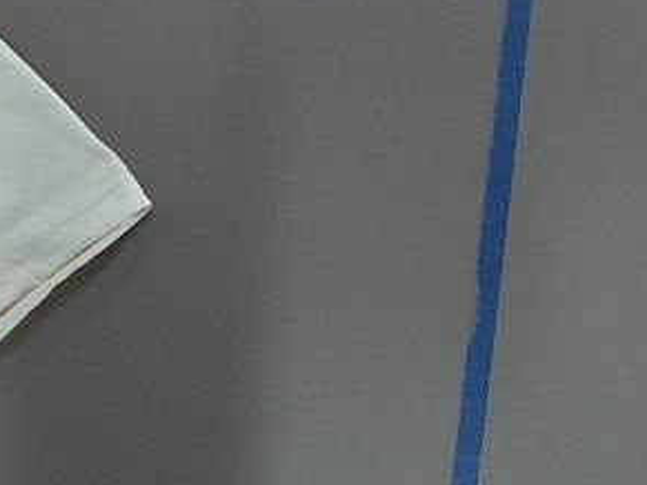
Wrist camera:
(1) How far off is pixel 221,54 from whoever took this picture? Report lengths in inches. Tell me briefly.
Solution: The estimated depth of pixel 221,54 from the camera is 15.5 in.
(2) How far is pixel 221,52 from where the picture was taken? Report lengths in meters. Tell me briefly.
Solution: The distance between the lens and pixel 221,52 is 0.395 m.
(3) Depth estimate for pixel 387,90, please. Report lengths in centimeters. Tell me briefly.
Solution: Pixel 387,90 has a depth from the camera of 39.1 cm.
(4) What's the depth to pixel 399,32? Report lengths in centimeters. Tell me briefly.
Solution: Pixel 399,32 lies at roughly 39.0 cm from the camera.
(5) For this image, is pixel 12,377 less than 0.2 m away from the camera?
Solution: No
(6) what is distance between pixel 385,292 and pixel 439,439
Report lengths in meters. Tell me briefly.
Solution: A string stretched from pixel 385,292 to pixel 439,439 would measure 0.059 m.
